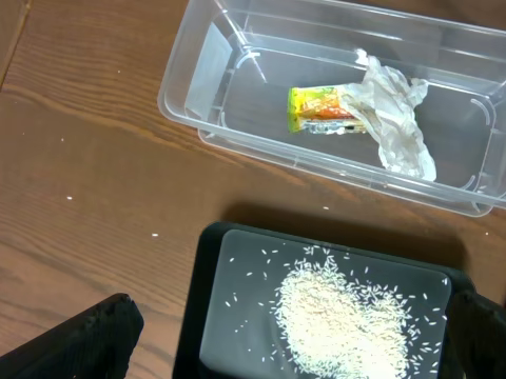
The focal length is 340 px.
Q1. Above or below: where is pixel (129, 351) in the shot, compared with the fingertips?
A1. Below.

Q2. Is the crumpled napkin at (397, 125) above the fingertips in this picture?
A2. Yes.

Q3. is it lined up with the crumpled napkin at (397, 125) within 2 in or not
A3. No.

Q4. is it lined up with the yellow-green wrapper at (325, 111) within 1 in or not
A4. No.

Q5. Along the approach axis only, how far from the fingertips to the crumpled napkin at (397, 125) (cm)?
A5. 24.3 cm.

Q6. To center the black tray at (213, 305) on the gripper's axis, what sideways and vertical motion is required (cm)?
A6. 8.5 cm to the left / 21.5 cm down.

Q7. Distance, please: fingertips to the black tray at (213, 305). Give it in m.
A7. 0.318 m.

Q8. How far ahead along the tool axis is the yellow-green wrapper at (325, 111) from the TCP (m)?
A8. 0.283 m.

